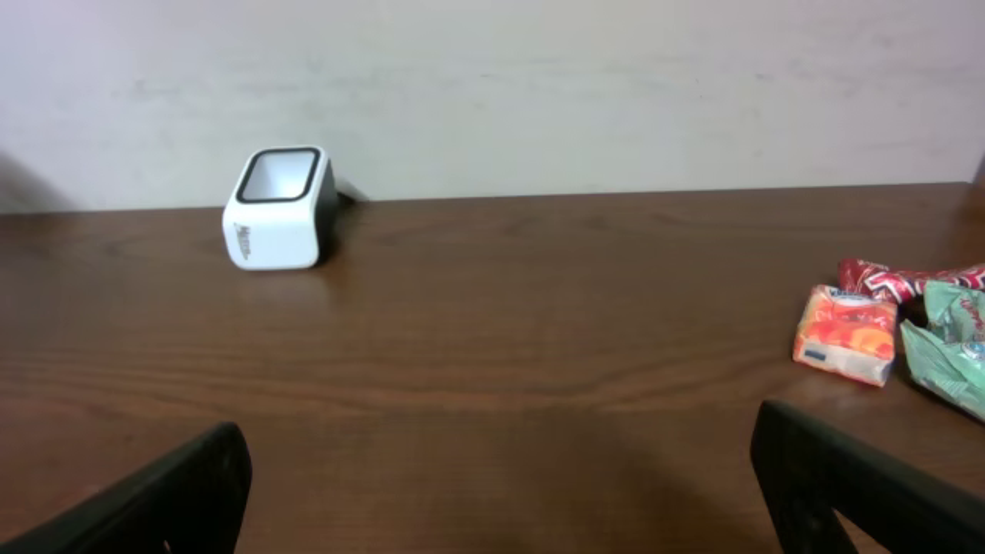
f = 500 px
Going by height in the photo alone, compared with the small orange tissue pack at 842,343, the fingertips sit lower.
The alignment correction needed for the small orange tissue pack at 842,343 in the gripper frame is 23cm to the right and 11cm down.
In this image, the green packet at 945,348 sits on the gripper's right.
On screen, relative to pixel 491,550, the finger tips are higher.
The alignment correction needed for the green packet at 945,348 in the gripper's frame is 27cm to the right and 9cm down.
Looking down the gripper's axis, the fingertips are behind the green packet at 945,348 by 18cm.
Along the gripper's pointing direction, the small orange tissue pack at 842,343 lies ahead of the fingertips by 21cm.
